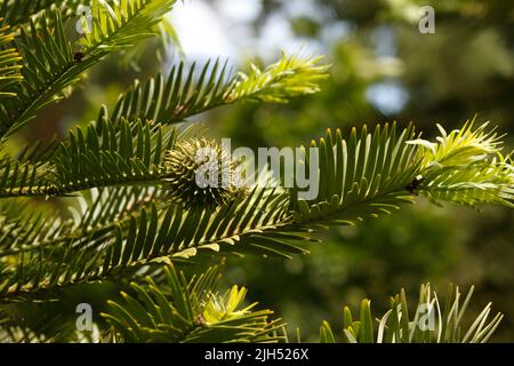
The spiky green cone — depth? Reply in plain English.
The estimated depth of the spiky green cone from the camera is 471 mm.
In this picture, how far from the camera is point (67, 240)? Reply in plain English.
The distance between the camera and point (67, 240) comes out to 513 mm.
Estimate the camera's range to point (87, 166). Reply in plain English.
From the viewpoint of this photo, point (87, 166) is 463 mm away.
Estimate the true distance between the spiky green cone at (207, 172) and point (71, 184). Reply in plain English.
The segment joining the spiky green cone at (207, 172) and point (71, 184) has a length of 63 mm.
